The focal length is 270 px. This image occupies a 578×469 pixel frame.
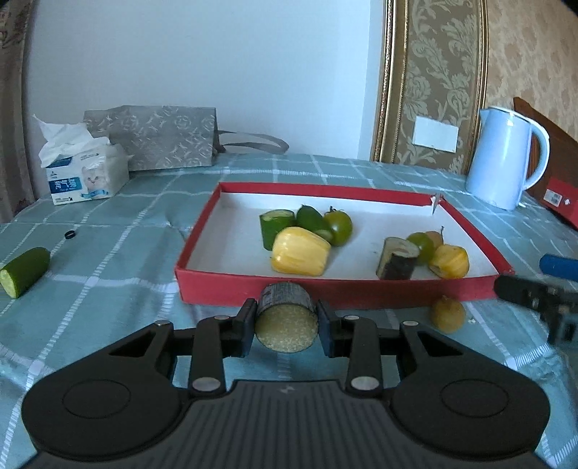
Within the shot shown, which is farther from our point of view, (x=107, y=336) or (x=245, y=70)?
(x=245, y=70)

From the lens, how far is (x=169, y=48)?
593mm

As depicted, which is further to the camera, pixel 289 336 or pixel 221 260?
pixel 221 260

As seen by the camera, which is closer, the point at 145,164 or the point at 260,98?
the point at 145,164

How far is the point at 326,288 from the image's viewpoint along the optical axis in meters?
0.187

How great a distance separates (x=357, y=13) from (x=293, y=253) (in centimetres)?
81.3

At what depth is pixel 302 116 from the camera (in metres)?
0.744

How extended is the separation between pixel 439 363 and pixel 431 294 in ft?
0.507

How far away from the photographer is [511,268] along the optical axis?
0.205 meters

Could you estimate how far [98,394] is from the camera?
46mm

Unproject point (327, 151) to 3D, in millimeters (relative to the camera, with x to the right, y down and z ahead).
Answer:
(127, -277, 802)

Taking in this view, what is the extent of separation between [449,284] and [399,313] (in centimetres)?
5.0

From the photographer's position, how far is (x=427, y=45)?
0.560 metres

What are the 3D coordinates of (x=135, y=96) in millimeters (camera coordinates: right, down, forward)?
(-465, -444, 650)

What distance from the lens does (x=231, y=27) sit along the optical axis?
58.7 cm

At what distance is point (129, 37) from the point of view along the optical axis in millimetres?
546

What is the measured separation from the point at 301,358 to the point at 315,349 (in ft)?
0.043
